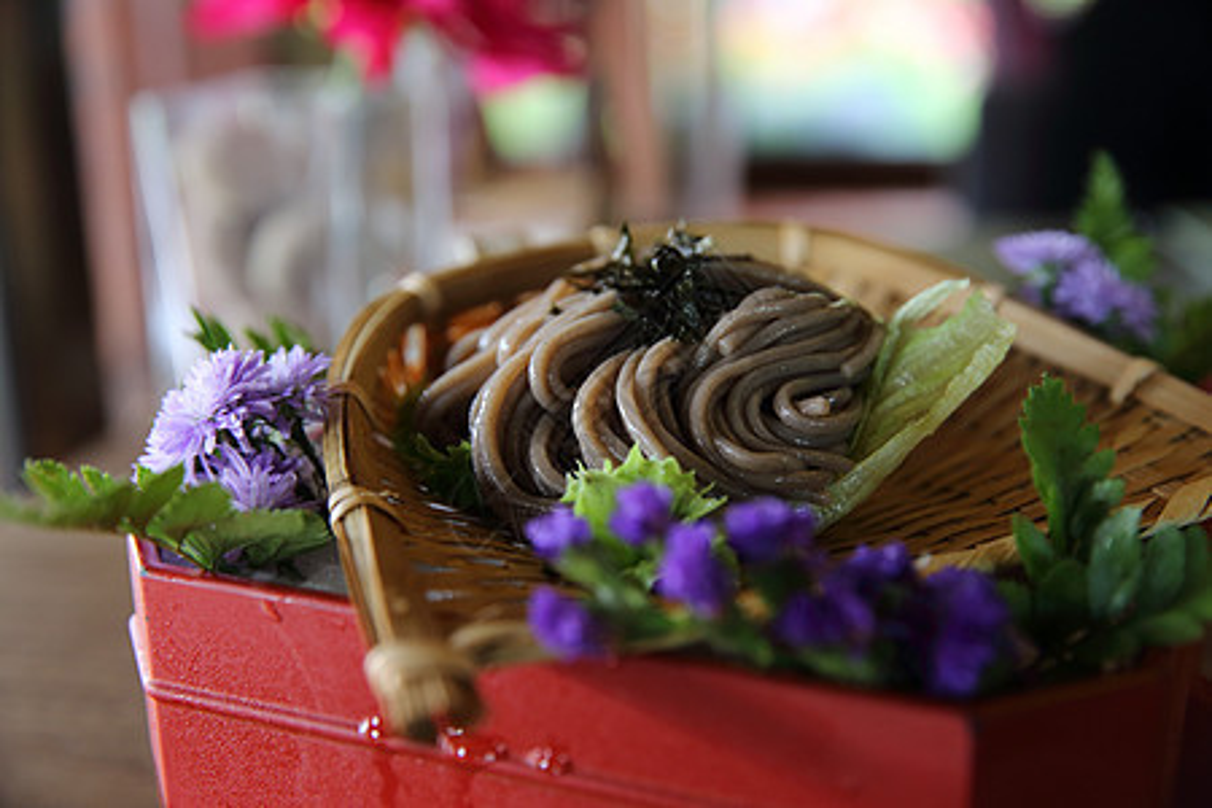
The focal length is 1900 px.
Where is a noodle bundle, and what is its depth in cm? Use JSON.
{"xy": [658, 381], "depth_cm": 38.8}
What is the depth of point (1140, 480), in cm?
40.0
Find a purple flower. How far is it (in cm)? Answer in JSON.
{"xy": [1078, 281], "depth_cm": 48.0}
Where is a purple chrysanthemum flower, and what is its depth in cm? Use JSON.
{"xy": [206, 410], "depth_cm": 36.3}
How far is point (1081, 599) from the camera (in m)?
0.325
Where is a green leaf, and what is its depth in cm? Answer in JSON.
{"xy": [919, 386], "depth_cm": 40.2}
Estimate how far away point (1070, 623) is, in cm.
32.5
